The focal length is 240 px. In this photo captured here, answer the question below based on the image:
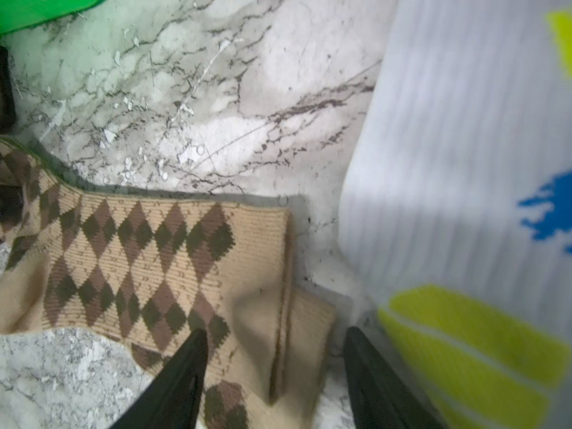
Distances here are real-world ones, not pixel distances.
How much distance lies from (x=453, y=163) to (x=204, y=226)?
10.6 cm

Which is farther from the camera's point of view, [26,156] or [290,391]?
[26,156]

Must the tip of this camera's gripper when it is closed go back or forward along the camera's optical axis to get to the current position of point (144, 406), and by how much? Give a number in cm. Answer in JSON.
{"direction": "back", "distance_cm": 3.6}

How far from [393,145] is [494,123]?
0.028m

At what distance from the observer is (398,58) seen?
0.291 feet

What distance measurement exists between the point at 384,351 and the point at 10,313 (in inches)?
9.85

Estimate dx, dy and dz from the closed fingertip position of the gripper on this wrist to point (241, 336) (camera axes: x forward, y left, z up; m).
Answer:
(0.015, 0.017, -0.004)

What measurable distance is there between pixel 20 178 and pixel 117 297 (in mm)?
145

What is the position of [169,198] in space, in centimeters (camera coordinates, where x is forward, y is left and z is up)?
(13.6, 6.7, 0.9)

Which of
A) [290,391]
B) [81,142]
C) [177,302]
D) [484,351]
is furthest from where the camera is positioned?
[81,142]

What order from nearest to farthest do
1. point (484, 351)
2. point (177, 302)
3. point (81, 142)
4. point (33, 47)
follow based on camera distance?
point (484, 351), point (177, 302), point (81, 142), point (33, 47)

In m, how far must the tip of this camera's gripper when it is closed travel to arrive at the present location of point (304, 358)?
0.016

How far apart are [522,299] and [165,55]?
0.183 m

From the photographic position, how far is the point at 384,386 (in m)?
0.070

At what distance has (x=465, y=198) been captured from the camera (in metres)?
0.076

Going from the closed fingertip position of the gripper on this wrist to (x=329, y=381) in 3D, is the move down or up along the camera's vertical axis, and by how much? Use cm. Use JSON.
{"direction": "down", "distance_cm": 1.8}

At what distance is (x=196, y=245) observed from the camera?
4.82 inches

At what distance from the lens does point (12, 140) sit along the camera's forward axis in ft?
0.626

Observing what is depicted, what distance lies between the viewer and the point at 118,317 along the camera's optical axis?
143mm

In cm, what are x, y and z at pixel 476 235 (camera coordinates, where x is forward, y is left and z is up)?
(7.4, -5.6, -0.6)

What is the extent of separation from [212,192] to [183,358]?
72mm

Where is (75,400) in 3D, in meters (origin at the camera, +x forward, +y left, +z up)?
(0.179, 0.161, -0.132)

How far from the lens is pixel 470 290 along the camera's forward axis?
72mm

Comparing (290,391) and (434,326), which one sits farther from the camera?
(290,391)

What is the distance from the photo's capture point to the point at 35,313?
6.70 inches

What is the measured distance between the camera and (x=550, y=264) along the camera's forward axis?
0.065 metres
